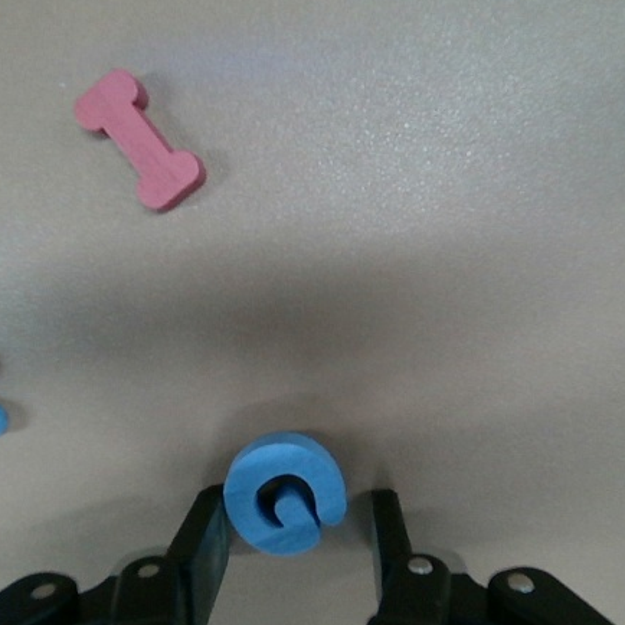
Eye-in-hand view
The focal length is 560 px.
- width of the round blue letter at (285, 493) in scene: 32 mm.
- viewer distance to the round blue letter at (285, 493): 141 mm.
